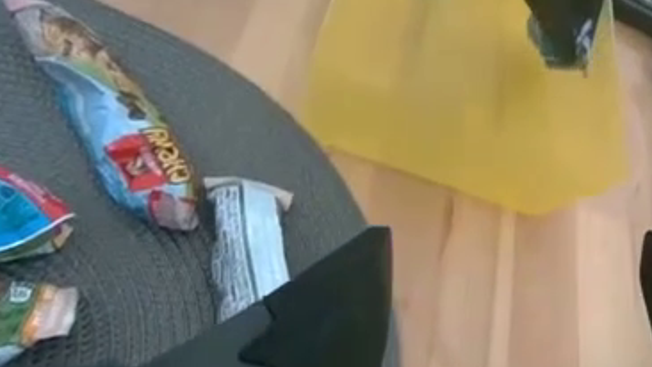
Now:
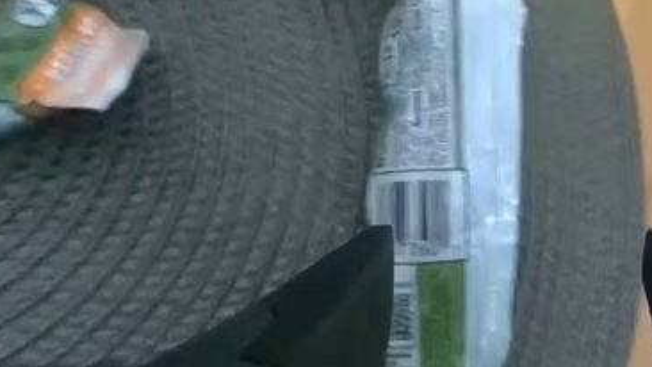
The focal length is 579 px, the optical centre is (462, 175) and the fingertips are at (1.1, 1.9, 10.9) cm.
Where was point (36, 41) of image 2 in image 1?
[24, 309]
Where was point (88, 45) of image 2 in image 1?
[50, 304]
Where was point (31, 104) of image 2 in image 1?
[28, 341]
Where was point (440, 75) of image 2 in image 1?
[242, 273]
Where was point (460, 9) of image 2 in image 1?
[247, 236]
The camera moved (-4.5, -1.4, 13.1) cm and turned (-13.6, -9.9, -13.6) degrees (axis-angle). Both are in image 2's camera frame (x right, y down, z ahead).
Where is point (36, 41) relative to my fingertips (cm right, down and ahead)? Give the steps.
Match in image 1: (24, 309)
Lens distortion: small
Without the rotation = (24, 309) rotated by (13.6, 9.9, 13.6) degrees = (165, 80)
Shift in x = 165 - 36 = 129 px
Pixels from centre = 165 - 462 = -297 px
Depth = (focal length * move right - pixels from centre * move ahead) / shift = (579 * (-4.5) - (-297) * 13.1) / 129 = (-2605.5 - (-3890.7)) / 129 = 1285.2 / 129 = 10.0 cm
Right of the camera = (x - centre x) * depth / focal length = (36 - 462) * 10.0 / 579 = -7.4 cm
Down from the camera = (y - centre y) * depth / focal length = (41 - 175) * 10.0 / 579 = -2.3 cm
Offset = (right, down, depth) - fingertips = (-7.4, -2.3, 10.0) - (1.1, 1.9, 10.9) = (-8.5, -4.2, -0.9) cm
Would the fingertips close on that exact spot? no
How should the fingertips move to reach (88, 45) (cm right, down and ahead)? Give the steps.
Match in image 1: (50, 304)
Lens distortion: small
Without the rotation = (50, 304) rotated by (13.6, 9.9, 13.6) degrees = (186, 81)
Shift in x = 186 - 88 = 98 px
Pixels from centre = 186 - 462 = -276 px
Depth = (focal length * move right - pixels from centre * move ahead) / shift = (579 * (-4.5) - (-276) * 13.1) / 98 = (-2605.5 - (-3615.6)) / 98 = 1010.1 / 98 = 10.3 cm
Right of the camera = (x - centre x) * depth / focal length = (88 - 462) * 10.3 / 579 = -6.7 cm
Down from the camera = (y - centre y) * depth / focal length = (45 - 175) * 10.3 / 579 = -2.3 cm
Offset = (right, down, depth) - fingertips = (-6.7, -2.3, 10.3) - (1.1, 1.9, 10.9) = (-7.8, -4.2, -0.6) cm
Would the fingertips close on that exact spot? no
